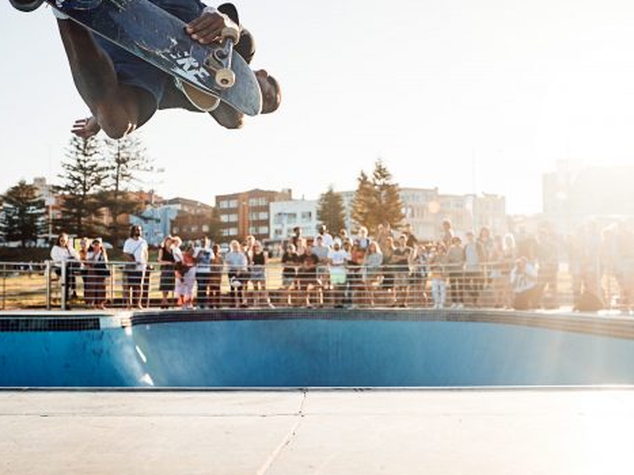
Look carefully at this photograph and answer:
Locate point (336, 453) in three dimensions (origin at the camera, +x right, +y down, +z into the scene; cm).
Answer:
(6, 72, 212)

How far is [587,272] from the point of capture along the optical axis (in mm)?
10897

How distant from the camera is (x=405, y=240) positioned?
48.1 ft

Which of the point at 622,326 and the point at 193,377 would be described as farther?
the point at 193,377

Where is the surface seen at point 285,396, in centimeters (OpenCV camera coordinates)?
(-16, 84, 339)

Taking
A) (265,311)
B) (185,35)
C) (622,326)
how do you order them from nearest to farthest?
(185,35) → (622,326) → (265,311)

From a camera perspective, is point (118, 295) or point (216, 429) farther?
point (118, 295)

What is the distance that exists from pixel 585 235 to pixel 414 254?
401cm

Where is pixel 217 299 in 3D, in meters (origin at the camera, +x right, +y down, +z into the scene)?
(-2.02, 1.26, 13.21)

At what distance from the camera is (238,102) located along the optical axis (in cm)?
608

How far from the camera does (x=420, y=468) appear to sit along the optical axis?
195cm

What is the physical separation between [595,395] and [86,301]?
11.0 metres

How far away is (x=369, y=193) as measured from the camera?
53621mm

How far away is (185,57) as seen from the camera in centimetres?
557

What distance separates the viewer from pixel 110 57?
5704mm

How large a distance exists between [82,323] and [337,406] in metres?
5.45

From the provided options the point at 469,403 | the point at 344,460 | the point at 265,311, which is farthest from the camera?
the point at 265,311

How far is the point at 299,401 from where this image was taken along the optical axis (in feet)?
10.6

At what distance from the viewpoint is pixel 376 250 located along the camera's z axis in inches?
555

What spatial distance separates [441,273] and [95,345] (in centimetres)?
741

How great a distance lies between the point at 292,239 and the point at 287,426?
38.0 ft

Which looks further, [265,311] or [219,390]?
[265,311]

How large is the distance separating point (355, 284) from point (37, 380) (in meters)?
7.39
